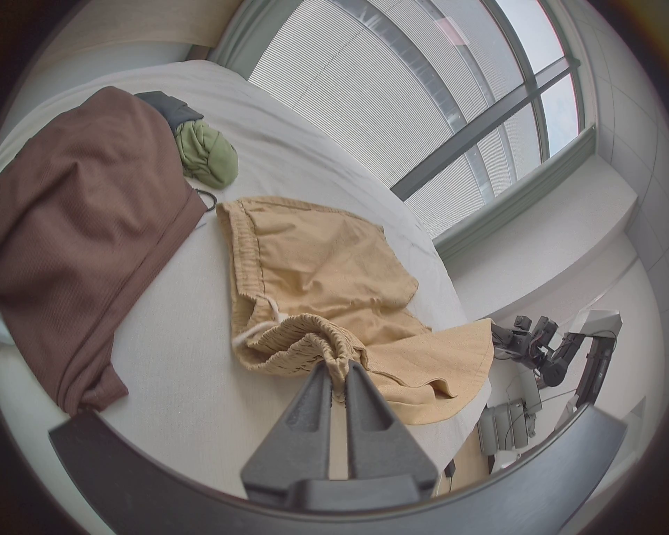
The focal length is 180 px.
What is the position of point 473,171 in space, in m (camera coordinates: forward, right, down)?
(1.190, 1.193, -0.827)

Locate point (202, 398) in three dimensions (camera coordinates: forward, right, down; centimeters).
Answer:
(10.8, -11.0, 10.9)

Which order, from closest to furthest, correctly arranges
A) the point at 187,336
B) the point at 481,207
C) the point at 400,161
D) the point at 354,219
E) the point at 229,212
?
the point at 187,336 < the point at 229,212 < the point at 354,219 < the point at 400,161 < the point at 481,207

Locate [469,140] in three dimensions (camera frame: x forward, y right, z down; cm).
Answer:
(96.7, 100.2, -94.6)

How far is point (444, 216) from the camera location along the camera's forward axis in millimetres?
1578

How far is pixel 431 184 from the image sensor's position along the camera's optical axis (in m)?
1.30

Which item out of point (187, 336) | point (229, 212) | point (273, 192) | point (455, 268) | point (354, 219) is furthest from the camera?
point (455, 268)

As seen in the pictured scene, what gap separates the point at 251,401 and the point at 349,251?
0.30 m

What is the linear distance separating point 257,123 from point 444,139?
1.41 m

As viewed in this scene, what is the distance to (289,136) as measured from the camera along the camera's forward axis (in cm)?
49.1

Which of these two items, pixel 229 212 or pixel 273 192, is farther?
pixel 273 192

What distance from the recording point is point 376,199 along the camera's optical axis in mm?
779

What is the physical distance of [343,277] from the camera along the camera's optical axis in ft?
0.95

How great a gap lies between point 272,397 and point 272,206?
0.26 meters

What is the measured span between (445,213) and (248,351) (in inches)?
75.34

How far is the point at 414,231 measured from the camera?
1.03m

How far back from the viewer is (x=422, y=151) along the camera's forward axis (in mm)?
1181

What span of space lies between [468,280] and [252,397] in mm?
2204

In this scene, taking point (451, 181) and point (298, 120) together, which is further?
point (451, 181)

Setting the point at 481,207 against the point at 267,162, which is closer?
the point at 267,162

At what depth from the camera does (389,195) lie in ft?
3.52

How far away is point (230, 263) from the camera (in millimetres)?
182

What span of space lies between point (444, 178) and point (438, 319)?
1.29 metres
